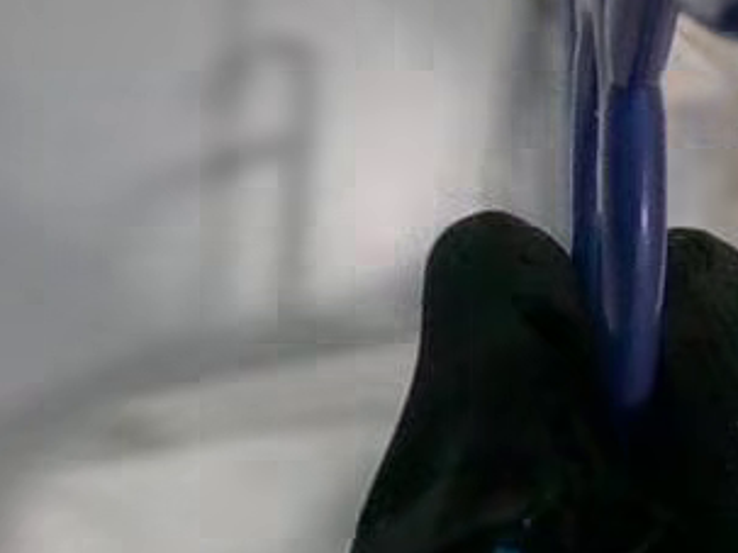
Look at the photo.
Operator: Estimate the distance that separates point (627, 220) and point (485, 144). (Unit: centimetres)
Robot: 18.4 cm
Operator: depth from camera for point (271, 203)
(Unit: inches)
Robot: 9.0 in
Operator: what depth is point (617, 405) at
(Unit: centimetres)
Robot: 7.0 cm
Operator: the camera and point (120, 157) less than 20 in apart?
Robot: yes
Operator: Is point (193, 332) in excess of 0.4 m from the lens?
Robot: no
